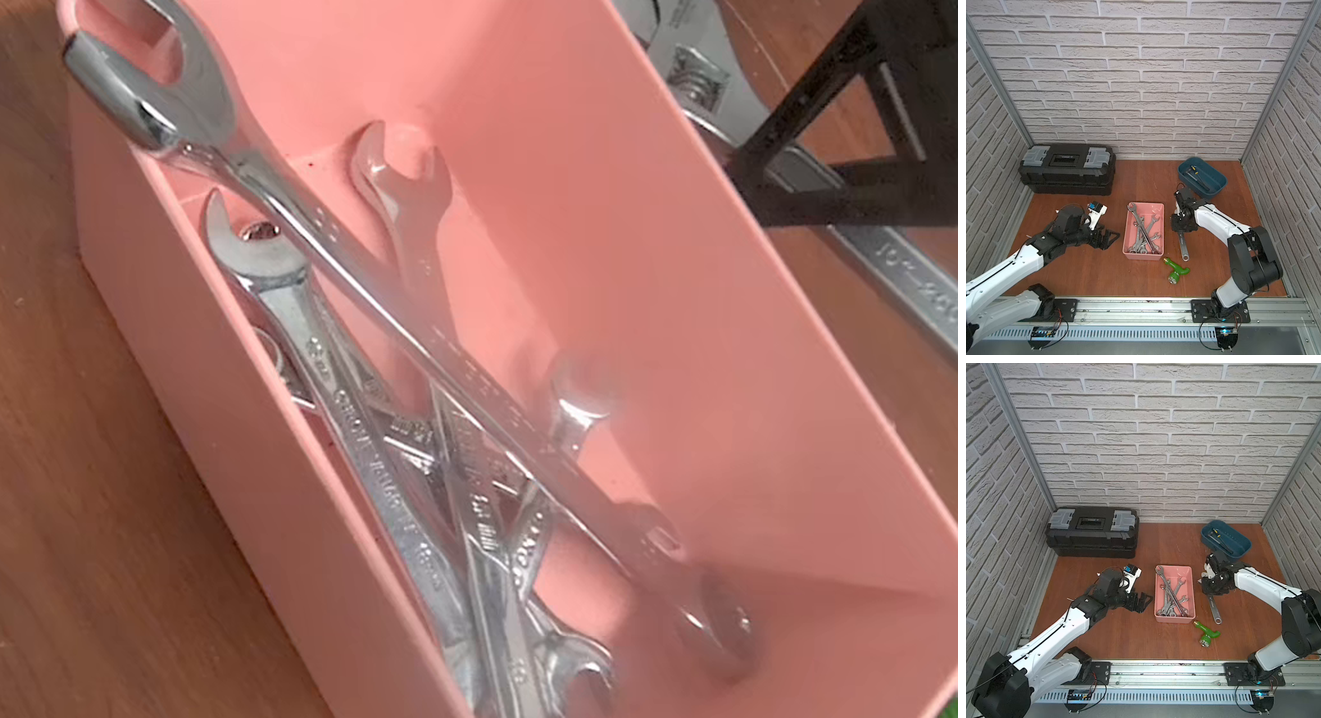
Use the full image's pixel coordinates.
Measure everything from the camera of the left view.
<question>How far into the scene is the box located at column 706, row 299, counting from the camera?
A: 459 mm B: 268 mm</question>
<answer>B</answer>
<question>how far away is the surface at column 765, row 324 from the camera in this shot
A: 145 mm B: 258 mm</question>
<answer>B</answer>
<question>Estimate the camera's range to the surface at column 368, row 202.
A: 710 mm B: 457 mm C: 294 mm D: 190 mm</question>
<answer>C</answer>
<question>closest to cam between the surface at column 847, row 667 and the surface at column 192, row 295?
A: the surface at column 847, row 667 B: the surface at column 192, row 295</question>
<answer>B</answer>
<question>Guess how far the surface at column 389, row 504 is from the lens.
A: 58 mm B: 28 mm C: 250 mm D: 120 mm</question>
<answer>C</answer>
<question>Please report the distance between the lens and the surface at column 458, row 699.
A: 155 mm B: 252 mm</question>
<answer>A</answer>
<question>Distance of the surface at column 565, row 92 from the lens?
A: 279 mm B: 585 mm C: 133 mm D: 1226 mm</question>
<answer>A</answer>
